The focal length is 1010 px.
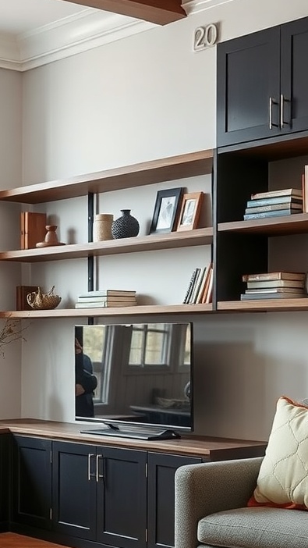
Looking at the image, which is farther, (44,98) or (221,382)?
(44,98)

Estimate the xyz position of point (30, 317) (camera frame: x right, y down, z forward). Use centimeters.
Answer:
(-78, 27, 630)

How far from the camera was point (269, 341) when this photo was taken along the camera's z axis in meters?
5.09

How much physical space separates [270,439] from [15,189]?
3013mm

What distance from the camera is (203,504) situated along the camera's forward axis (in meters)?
3.89

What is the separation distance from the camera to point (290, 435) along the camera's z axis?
157 inches

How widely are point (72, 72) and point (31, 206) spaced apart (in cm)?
95

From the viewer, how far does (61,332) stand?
649 cm

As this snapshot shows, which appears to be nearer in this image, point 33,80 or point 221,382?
point 221,382

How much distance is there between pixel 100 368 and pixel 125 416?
35cm

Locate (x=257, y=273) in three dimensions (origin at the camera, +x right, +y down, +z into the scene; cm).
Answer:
(51, 0, 497)

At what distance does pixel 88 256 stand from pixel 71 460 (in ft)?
4.27

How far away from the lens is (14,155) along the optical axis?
22.5 feet

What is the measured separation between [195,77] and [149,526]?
7.89 feet

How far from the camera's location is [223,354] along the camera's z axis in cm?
533

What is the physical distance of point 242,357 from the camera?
5.22 meters

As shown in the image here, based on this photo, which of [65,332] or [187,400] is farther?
[65,332]

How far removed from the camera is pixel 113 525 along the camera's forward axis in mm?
5289

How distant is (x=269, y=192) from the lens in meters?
4.77

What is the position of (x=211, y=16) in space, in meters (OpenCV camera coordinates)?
(0.31, -1.37, 5.44)

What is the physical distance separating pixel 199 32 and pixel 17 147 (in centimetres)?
186
